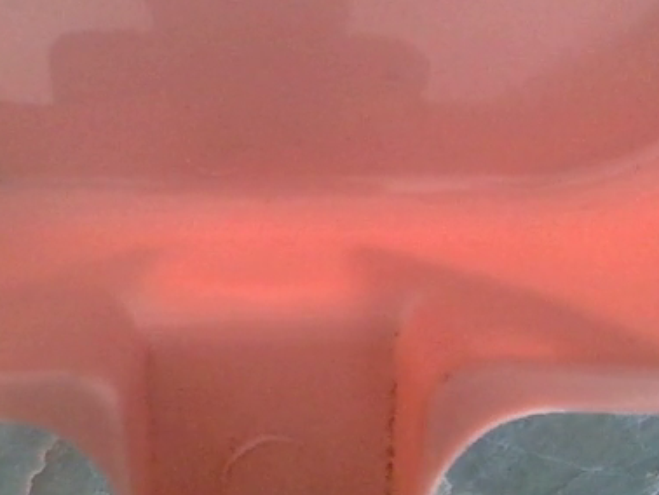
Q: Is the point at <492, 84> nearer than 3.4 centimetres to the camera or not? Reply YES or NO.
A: NO
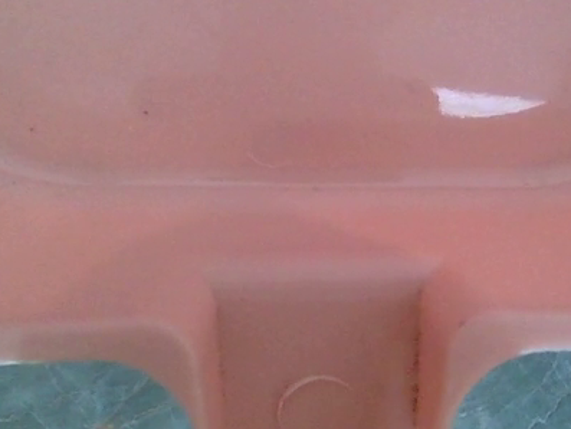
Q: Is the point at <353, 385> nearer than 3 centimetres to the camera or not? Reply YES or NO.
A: NO
